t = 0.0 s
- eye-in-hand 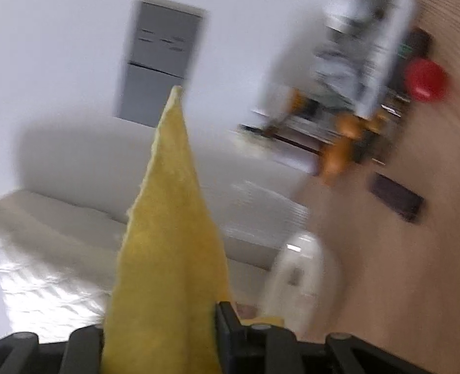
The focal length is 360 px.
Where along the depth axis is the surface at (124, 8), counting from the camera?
It's 42 centimetres away.
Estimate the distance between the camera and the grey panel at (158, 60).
46 centimetres or so.
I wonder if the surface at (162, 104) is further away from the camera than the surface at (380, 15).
yep
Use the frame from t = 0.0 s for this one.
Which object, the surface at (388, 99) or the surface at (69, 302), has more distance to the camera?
The surface at (69, 302), by depth.
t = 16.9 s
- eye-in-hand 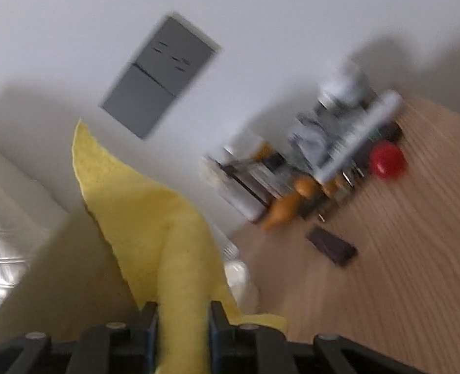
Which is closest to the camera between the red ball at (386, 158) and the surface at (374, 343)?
Looks like the surface at (374, 343).
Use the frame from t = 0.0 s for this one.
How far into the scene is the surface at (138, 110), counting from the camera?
It's about 50 centimetres away.
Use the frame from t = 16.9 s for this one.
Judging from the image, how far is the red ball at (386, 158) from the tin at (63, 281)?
Around 27 centimetres.
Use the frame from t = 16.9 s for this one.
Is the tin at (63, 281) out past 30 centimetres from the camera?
nope
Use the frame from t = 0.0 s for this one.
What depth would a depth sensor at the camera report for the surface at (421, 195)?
Roughly 24 centimetres from the viewpoint.
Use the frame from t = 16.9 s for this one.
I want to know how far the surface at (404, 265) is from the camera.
Somewhere near 23 centimetres.
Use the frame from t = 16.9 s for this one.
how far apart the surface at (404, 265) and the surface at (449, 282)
About 4 centimetres.
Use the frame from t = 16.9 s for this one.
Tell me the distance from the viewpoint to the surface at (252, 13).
It's roughly 45 centimetres from the lens.
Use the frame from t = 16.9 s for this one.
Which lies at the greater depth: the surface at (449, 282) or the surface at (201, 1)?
The surface at (201, 1) lies farther out.
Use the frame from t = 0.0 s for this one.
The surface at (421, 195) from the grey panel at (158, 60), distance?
Close to 35 centimetres.
